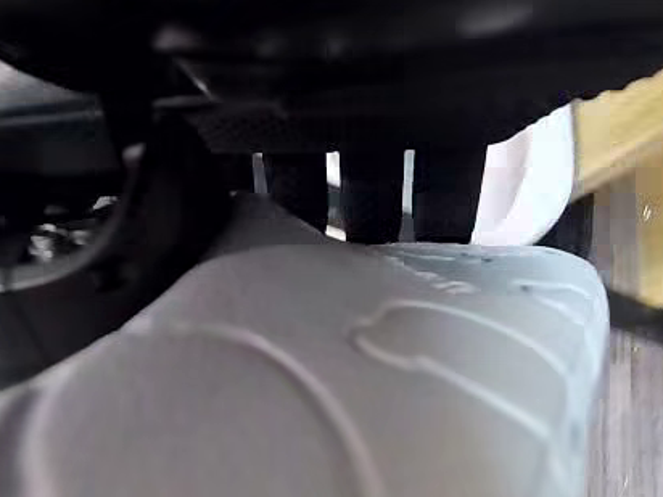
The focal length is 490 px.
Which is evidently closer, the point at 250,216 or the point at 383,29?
the point at 383,29

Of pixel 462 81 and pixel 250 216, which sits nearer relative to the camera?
pixel 462 81

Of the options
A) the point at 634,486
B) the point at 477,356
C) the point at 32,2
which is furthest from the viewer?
the point at 634,486

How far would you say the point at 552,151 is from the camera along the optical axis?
312 millimetres

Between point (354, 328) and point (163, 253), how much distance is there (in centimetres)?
2.6

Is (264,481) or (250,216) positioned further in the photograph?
(250,216)

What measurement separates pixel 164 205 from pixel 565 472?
61 millimetres

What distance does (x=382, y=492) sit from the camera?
47 mm

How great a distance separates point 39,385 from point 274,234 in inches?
1.46

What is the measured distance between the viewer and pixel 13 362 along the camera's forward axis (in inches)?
2.09

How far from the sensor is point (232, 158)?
0.080 meters

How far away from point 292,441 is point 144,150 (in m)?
0.036

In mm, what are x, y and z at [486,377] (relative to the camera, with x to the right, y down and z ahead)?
(20, 17, 64)

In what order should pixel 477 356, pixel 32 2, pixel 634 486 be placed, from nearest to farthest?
pixel 32 2
pixel 477 356
pixel 634 486

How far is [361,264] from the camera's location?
2.87 inches

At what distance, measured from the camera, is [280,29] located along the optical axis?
1.94 inches

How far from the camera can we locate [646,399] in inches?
26.32

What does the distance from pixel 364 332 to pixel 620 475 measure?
0.774 meters

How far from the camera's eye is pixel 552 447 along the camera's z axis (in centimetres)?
6.2

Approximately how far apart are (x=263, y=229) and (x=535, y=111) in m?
0.040

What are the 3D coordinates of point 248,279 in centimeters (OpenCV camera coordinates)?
(-1.1, 0.4, 6.4)

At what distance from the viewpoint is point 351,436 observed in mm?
50

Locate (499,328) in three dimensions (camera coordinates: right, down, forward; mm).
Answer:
(25, 12, 72)
